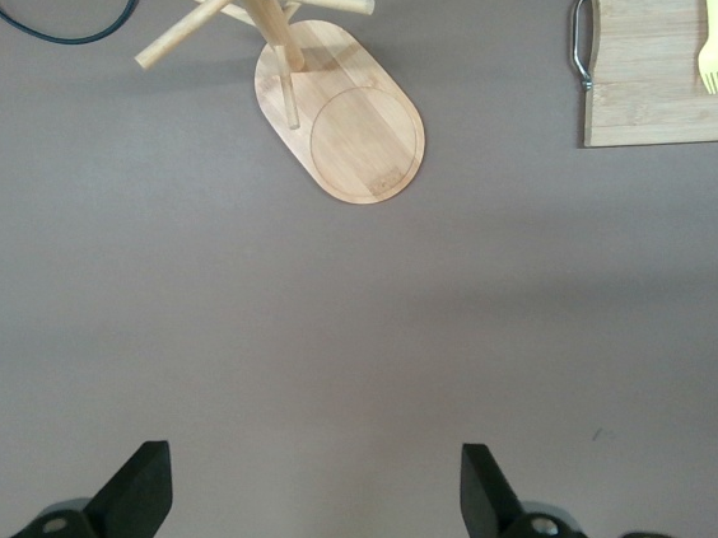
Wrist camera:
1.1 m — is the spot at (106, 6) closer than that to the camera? yes
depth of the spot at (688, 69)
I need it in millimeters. 542 mm
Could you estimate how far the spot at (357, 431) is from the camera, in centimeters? 63.3 cm
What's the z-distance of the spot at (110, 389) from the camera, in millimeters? 624 mm
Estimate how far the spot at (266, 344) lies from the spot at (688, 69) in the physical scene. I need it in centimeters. 56.6 cm
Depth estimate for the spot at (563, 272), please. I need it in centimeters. 59.7 cm
